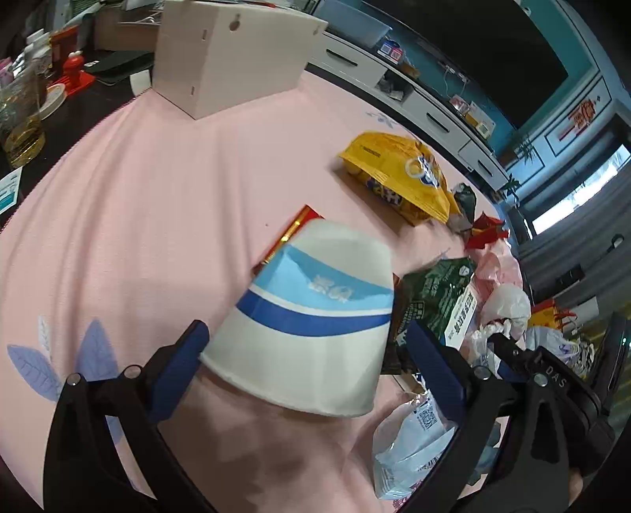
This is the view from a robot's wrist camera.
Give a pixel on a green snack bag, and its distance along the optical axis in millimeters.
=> (434, 292), 150 millimetres
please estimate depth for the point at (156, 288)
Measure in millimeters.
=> about 122 millimetres
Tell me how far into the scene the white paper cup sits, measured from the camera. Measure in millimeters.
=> about 92 millimetres
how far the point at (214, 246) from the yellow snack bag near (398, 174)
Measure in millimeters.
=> about 168 millimetres
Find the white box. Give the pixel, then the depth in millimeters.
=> (233, 51), 156 millimetres
